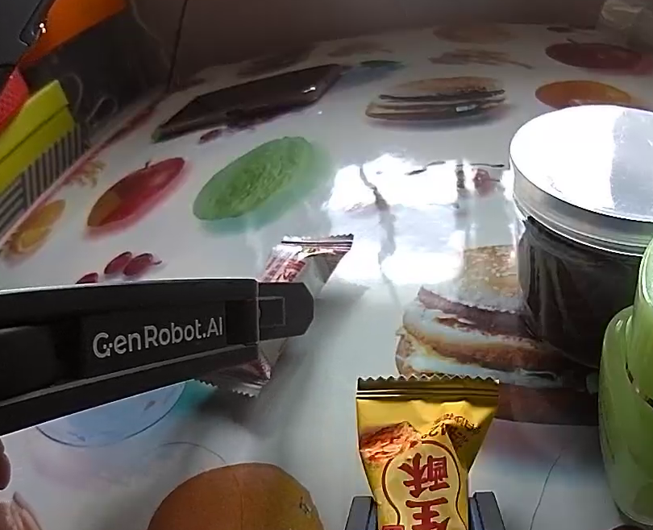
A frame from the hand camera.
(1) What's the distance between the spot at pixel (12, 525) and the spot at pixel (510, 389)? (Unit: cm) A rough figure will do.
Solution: I'd say 21 centimetres.
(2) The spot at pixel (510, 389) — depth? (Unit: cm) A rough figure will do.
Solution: About 14 centimetres from the camera.
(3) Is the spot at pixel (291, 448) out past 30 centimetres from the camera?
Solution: no
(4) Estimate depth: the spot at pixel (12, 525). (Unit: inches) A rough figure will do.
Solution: It's about 6 inches away.
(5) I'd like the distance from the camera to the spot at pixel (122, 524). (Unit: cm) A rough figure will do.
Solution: 14 centimetres or so.
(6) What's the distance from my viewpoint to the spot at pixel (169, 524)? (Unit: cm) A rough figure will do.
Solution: Close to 14 centimetres.
